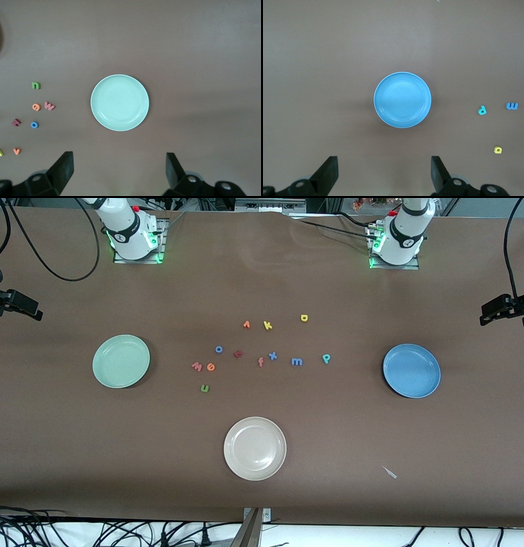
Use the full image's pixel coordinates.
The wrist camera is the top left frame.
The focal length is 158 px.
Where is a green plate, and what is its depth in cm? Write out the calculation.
Location: (119, 102)
Edges: (90, 102), (148, 102)
Span in the image = 148 - 90 = 58 px
True span ≈ 19.9 cm
Depth = focal length × true span / span in the image = 158 × 19.9 / 58 = 54.2 cm
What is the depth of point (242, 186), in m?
0.611
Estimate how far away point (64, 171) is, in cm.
13.0
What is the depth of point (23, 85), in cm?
56.2
